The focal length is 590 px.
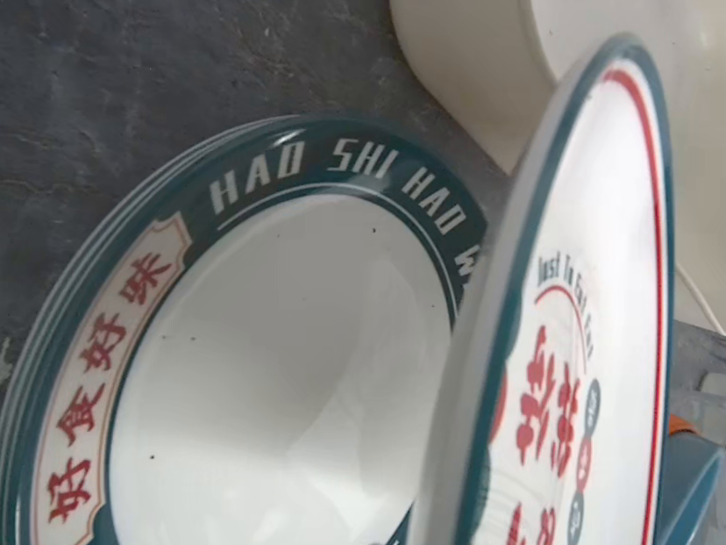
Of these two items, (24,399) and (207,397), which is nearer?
(24,399)

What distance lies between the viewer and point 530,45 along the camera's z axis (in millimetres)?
191

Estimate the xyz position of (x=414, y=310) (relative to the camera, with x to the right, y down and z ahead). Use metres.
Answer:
(0.024, 0.015, 0.260)

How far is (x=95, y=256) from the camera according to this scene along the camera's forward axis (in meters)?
0.152

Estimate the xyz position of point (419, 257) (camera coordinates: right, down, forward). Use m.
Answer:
(0.025, -0.006, 0.251)

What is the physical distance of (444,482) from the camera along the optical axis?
0.066 m

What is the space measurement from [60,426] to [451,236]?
0.157m

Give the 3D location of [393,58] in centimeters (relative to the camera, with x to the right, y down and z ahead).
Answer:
(1.4, -8.8, 25.2)

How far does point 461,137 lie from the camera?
0.290 meters

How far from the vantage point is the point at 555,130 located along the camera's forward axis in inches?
3.58

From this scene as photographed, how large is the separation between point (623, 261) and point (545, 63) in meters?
0.068

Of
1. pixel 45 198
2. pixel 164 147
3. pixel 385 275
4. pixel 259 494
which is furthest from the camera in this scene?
pixel 385 275

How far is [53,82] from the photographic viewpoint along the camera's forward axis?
0.169 meters

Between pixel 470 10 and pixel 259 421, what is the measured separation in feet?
0.517

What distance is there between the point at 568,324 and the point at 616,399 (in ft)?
0.208

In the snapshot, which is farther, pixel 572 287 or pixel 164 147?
pixel 164 147

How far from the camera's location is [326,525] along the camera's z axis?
251mm

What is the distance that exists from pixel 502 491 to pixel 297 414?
117 millimetres

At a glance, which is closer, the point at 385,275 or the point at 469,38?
the point at 469,38

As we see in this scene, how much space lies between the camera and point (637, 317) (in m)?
0.199

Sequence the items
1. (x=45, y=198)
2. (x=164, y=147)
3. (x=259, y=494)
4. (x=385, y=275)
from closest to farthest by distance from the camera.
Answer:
(x=45, y=198) → (x=164, y=147) → (x=259, y=494) → (x=385, y=275)

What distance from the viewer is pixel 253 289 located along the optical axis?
0.204 metres

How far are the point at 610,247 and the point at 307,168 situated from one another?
10.0cm
